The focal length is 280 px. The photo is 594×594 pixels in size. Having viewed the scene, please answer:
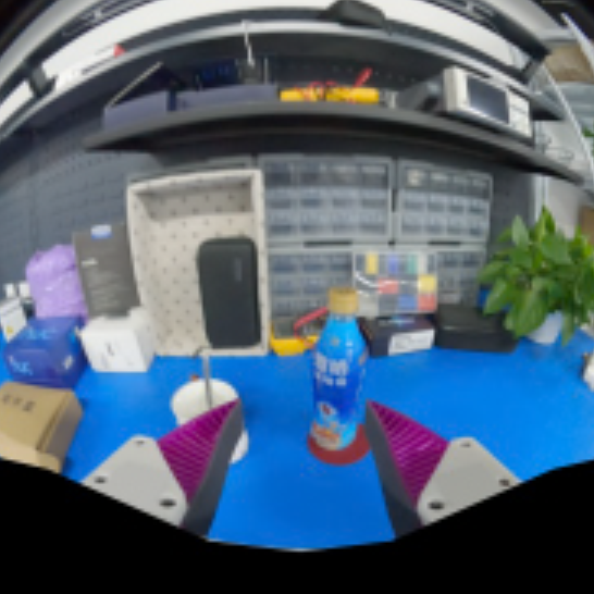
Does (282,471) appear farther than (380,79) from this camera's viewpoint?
No

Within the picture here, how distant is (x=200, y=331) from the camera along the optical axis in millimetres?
615

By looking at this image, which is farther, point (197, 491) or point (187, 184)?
point (187, 184)

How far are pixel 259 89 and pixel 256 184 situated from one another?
204 mm

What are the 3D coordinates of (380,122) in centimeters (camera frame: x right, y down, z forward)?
(14.3, -30.2, 41.1)

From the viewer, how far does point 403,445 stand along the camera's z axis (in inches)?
3.95

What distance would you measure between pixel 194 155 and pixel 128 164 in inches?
7.87

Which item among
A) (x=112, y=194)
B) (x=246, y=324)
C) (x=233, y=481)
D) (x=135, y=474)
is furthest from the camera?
(x=112, y=194)

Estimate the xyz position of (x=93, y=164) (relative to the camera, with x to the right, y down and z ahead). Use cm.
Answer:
(-60.4, -38.4, 60.3)

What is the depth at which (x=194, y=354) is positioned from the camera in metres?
0.551

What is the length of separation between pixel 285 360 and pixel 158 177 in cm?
45.9

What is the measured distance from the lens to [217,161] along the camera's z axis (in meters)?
0.508

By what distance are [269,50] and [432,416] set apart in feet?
2.636

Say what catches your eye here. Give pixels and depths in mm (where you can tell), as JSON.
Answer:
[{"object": "white cup", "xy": [197, 399], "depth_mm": 344}, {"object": "cardboard box", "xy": [31, 422]}, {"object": "blue desk", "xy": [491, 419], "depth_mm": 352}]

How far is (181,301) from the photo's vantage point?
0.591 m

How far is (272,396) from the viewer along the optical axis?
453 millimetres

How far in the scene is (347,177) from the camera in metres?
0.537

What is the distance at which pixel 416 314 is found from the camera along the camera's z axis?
59.2 cm
